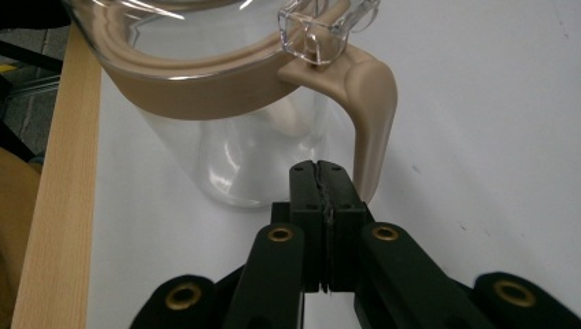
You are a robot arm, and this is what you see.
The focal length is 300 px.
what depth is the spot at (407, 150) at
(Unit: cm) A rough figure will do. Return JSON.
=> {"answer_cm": 17}
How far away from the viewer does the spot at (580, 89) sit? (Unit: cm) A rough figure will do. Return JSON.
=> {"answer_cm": 18}
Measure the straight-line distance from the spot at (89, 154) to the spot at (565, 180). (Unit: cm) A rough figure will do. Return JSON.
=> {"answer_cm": 28}
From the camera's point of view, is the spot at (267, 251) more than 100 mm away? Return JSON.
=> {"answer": false}
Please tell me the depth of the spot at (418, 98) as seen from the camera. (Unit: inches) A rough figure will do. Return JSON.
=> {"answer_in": 7}
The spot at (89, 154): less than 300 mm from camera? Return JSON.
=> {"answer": true}
